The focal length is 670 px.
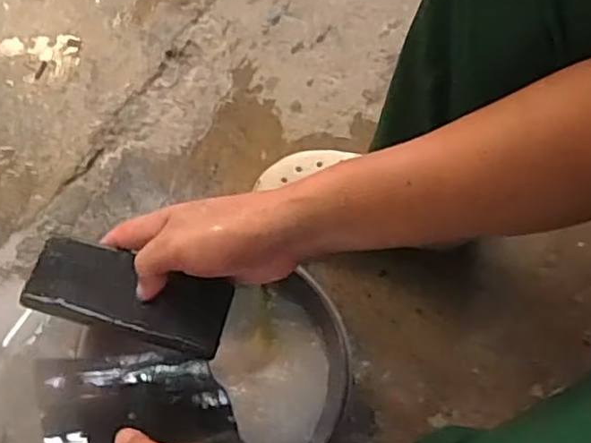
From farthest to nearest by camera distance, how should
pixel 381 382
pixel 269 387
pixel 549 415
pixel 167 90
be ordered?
pixel 167 90 > pixel 381 382 > pixel 269 387 > pixel 549 415

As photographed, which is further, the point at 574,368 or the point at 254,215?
the point at 574,368

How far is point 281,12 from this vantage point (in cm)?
95.4

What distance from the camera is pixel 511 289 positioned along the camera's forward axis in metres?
0.862

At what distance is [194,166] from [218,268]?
447 millimetres

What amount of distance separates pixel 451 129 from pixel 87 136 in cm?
57.3

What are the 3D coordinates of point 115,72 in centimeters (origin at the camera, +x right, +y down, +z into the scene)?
(-24.3, -20.1, 90.4)

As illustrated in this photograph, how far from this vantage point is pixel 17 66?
0.895m

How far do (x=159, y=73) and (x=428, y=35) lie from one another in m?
0.457

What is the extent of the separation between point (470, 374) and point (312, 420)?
0.290 m

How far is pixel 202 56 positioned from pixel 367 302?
402 mm

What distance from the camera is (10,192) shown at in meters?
0.840

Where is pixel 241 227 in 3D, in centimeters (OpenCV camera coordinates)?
(-3.4, 0.4, 42.1)

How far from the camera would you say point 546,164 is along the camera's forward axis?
0.411 m

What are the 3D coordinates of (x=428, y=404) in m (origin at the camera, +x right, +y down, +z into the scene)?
(0.162, 0.223, 0.812)

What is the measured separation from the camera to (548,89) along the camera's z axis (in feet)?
1.393

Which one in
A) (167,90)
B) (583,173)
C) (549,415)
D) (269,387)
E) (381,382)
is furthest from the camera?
(167,90)

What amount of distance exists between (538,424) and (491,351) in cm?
30.5

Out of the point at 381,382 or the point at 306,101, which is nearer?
the point at 381,382

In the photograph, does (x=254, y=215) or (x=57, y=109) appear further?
(x=57, y=109)

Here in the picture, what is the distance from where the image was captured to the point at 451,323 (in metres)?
0.837

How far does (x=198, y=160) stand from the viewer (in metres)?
0.865

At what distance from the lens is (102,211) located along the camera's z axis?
33.01 inches
